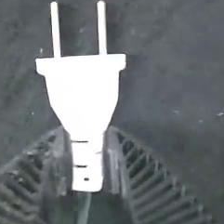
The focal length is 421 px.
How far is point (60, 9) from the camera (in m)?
0.12
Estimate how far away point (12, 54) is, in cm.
12.0
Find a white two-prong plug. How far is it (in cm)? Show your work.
Location: (81, 87)
Opposite edges: (46, 87), (117, 101)
Size in pixels = √((117 - 46)² + (101 - 87)²) = 72 px
True size ≈ 2.1 cm
Distance from the camera = focal length · true size / size in pixels = 421 · 2.1 / 72 = 12.3 cm
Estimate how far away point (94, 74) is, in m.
0.12
